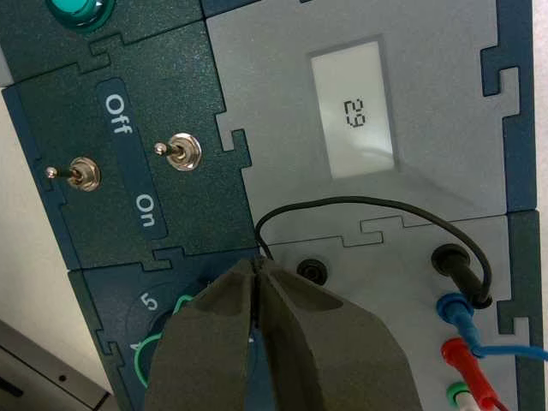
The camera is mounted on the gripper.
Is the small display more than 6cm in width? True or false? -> False
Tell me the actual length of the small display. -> ~5.0cm
